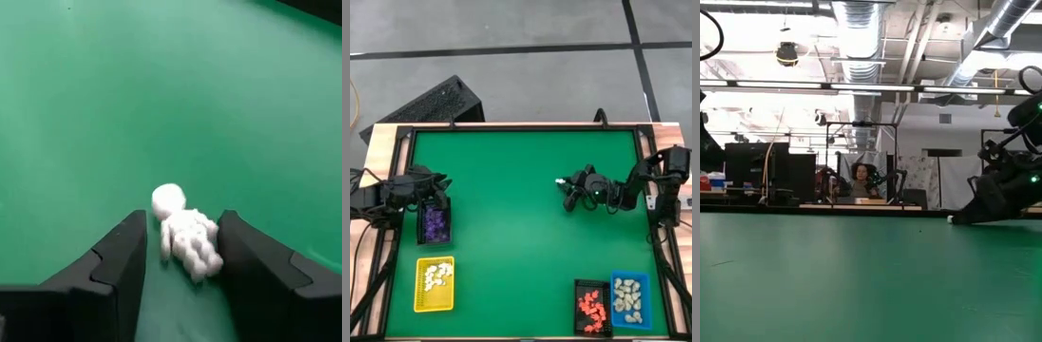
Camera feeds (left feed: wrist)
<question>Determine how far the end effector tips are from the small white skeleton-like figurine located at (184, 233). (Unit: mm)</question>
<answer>8</answer>
